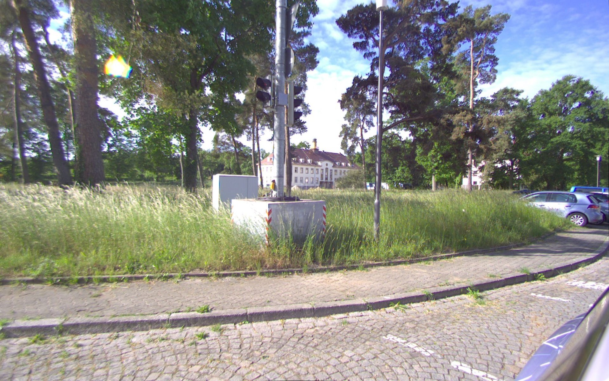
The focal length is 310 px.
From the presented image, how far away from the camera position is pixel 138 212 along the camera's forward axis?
6633mm

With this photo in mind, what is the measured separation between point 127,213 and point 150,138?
1198cm

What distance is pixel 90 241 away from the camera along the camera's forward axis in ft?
17.1

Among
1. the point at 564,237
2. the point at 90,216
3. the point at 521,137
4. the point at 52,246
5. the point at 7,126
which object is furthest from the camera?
the point at 521,137

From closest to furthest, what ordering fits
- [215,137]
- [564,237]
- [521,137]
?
[564,237], [215,137], [521,137]

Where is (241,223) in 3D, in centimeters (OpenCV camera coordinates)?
(-101, 60, 545)

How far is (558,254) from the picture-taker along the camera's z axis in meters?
7.06

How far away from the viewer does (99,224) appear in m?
5.46

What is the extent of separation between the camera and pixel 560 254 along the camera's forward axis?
277 inches

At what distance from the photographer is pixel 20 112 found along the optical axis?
127 ft

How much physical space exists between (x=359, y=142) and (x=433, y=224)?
6491 cm

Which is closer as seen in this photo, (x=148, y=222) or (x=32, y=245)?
(x=32, y=245)

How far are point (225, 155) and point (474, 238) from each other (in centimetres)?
5695

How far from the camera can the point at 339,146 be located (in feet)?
231

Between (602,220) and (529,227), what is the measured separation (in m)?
7.43

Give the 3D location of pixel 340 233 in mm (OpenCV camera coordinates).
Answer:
(836, 937, 6610)

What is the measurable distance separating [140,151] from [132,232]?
13.0 m

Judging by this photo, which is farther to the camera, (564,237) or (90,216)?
(564,237)

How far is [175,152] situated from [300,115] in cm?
1515

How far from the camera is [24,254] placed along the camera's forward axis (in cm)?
487

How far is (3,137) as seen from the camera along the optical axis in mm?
34765

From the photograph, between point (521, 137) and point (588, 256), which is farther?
point (521, 137)

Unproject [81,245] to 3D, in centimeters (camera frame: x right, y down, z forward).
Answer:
(-359, 93, 516)
